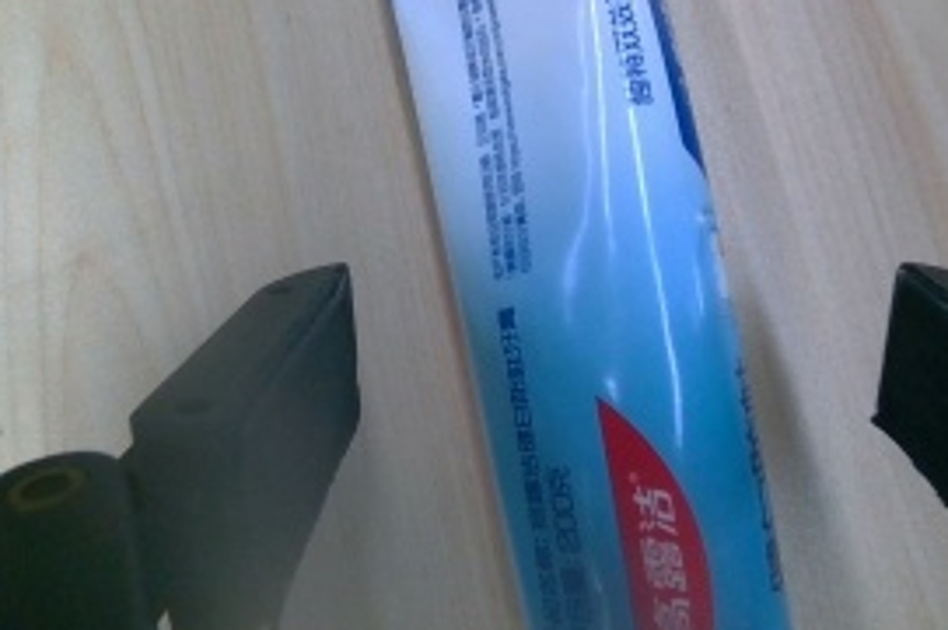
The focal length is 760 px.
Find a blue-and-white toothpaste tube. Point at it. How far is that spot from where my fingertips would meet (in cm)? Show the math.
Where the fingertips would meet: at (611, 306), depth ≈ 11.2 cm
Blue-and-white toothpaste tube: at (550, 96), depth ≈ 10.6 cm
Forward = object depth − fingertip depth = 10.6 − 11.2 = -0.6 cm
Right of the fingertips ≈ -0.9 cm
Down from the fingertips ≈ -3.0 cm
Distance = √(forward² + right² + down²) = √((-0.6)² + (-0.9)² + (-3.0)²) = 3.2 cm
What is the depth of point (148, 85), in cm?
14.1
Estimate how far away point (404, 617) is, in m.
0.13
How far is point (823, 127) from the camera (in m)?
0.14
